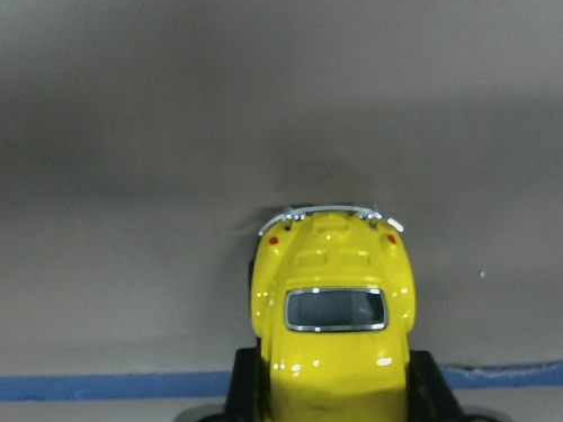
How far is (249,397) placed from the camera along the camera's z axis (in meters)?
0.124

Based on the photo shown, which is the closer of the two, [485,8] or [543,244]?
[485,8]

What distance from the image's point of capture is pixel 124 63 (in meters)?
0.152

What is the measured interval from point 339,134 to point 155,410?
0.121 metres

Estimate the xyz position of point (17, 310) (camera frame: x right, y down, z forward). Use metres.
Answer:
(-0.090, 0.034, 0.180)

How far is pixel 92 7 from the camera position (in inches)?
5.77

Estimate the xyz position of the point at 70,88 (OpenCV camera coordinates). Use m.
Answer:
(-0.063, -0.037, 0.155)

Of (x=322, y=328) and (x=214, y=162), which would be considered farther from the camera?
(x=214, y=162)

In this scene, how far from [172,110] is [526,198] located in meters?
0.113

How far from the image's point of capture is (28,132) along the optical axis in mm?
160

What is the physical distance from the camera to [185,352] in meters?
0.186

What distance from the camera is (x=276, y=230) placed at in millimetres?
155

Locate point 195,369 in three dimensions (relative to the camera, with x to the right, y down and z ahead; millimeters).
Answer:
(-31, 56, 188)

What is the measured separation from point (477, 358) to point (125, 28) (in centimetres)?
15.8

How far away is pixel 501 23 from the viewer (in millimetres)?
145

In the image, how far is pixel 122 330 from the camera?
0.182m

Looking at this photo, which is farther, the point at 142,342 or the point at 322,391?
the point at 142,342

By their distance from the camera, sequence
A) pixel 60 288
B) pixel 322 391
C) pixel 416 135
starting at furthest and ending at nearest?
1. pixel 60 288
2. pixel 416 135
3. pixel 322 391

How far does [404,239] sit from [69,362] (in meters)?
0.125

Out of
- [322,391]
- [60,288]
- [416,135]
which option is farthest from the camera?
[60,288]

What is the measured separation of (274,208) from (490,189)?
6.9cm

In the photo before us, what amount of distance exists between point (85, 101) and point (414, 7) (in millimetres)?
100

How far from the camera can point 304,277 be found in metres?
0.141
